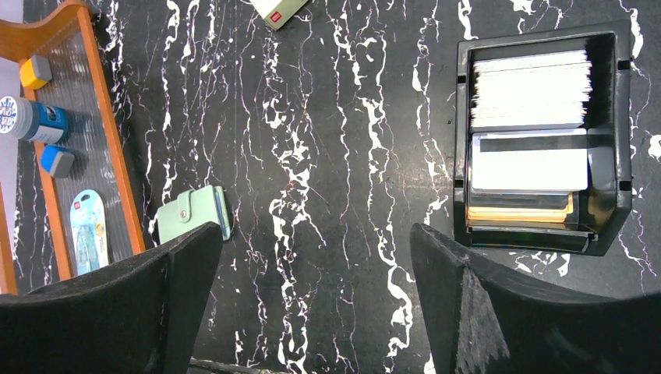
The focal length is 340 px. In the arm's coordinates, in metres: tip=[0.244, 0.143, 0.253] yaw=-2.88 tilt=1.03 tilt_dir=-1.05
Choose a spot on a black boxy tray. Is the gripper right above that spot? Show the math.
Black boxy tray: pixel (584, 238)
Spot straight below the gripper: (408, 226)
Error right in the image: about 0.151 m
Error up in the image: about -0.009 m
Image right, in the arm's axes = (cos(yaw), sin(yaw)) = (cos(-2.88), sin(-2.88)) = (-0.966, -0.259)
Image up, in the arm's axes = (-sin(yaw), cos(yaw)) = (0.259, -0.966)
Move = error right * image right + error up * image up = 0.151 * (-0.966, -0.259) + (-0.009) * (0.259, -0.966) = (-0.148, -0.030) m
Target = tip + move = (0.244, 0.143) + (-0.148, -0.030) = (0.096, 0.113) m
Length of the move = sqrt((-0.148)^2 + (-0.030)^2) = 0.151 m
Lined up (within 0.02 m)? 0.151 >= 0.02, so no
